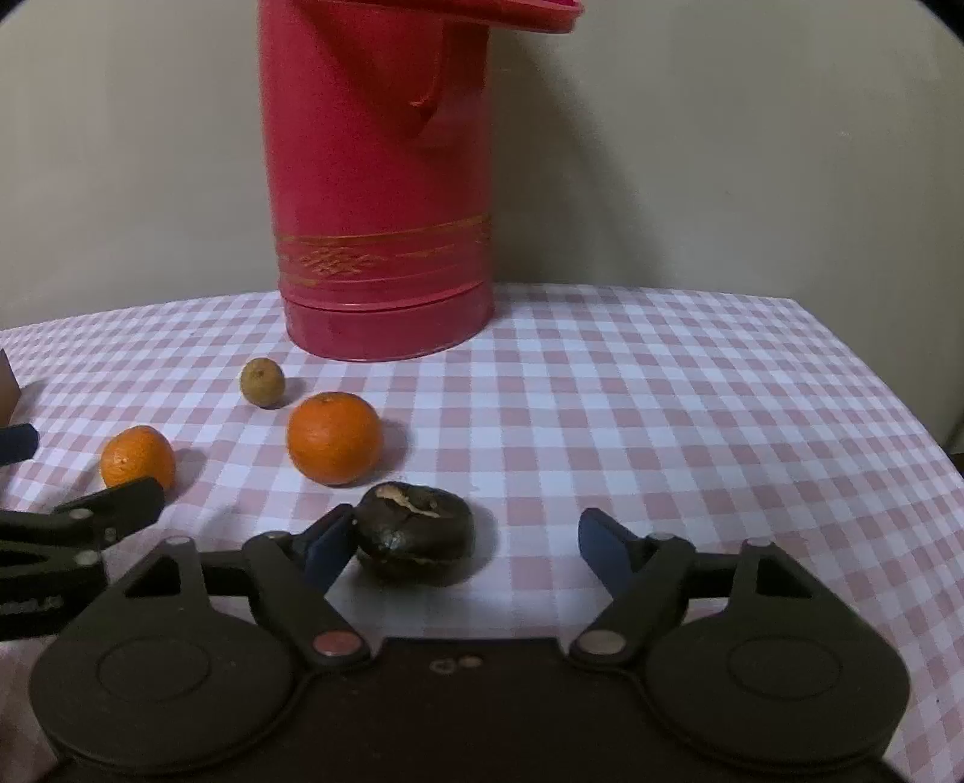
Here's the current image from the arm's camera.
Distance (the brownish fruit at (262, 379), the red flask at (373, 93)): 15.8cm
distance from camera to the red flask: 17.6cm
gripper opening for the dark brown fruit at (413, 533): 3.5cm
